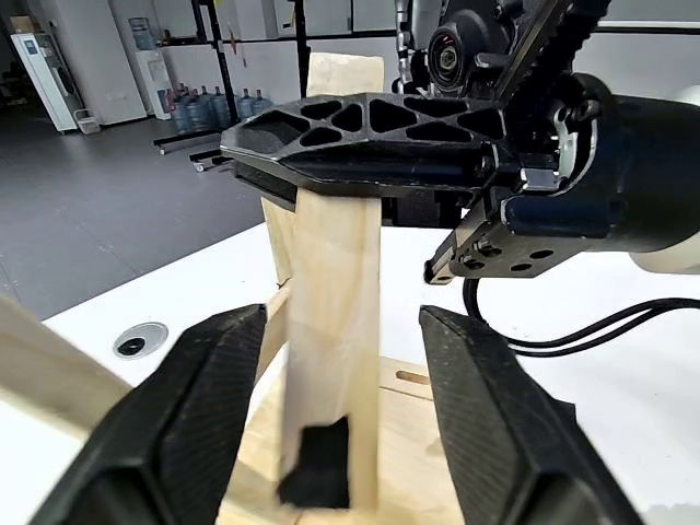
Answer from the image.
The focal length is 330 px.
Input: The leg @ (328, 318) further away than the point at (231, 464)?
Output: yes
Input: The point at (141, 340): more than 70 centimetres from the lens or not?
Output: no
